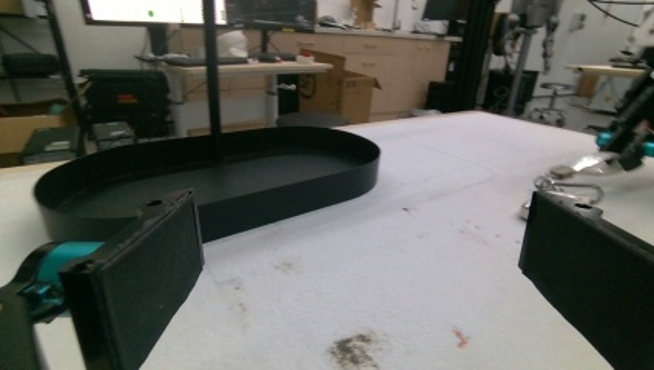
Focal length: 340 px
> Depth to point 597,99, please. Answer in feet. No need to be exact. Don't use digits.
fourteen feet
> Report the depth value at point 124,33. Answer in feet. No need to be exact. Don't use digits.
eight feet
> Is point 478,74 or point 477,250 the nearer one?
point 477,250
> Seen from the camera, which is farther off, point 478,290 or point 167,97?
point 167,97
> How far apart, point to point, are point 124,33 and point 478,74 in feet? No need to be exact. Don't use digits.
eight feet
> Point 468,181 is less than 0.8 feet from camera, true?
no
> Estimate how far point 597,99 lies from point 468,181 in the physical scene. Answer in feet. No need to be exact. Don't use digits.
eighteen feet
